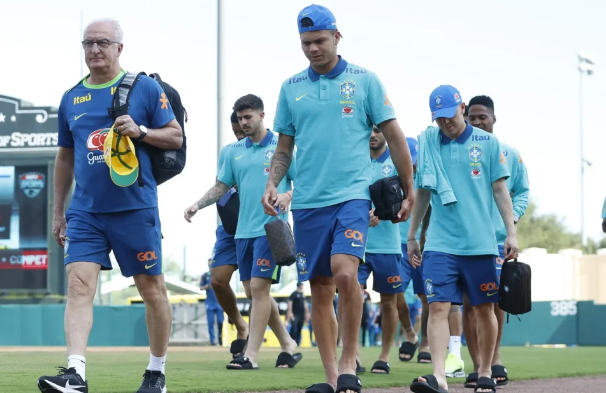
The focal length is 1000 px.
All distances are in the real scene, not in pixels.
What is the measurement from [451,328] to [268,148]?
7.73 feet

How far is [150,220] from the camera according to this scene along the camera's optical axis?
5.90m

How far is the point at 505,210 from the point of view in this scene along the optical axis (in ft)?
24.8

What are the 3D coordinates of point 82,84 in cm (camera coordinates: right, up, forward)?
(-133, 68, 602)

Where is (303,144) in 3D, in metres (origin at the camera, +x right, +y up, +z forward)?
(0.00, 0.32, 6.06)

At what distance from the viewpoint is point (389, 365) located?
10076 mm

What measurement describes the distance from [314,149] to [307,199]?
0.30 metres

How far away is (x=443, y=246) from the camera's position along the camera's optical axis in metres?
7.44

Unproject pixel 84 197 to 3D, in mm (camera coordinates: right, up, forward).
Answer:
(-1291, -8, 5910)

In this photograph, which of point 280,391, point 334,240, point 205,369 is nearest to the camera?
point 334,240

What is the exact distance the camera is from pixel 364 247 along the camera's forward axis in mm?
5796

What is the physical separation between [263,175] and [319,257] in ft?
10.9

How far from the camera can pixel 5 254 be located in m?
23.5

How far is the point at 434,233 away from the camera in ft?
24.8

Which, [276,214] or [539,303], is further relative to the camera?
[539,303]

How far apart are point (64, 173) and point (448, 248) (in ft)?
9.46

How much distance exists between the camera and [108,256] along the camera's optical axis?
19.5 feet

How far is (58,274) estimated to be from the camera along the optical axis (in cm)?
2345

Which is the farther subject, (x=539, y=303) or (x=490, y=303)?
(x=539, y=303)

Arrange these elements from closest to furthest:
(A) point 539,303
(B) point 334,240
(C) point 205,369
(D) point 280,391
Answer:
(B) point 334,240
(D) point 280,391
(C) point 205,369
(A) point 539,303

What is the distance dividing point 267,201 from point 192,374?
9.01ft

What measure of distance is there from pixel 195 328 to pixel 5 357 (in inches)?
590

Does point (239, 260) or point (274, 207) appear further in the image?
point (239, 260)
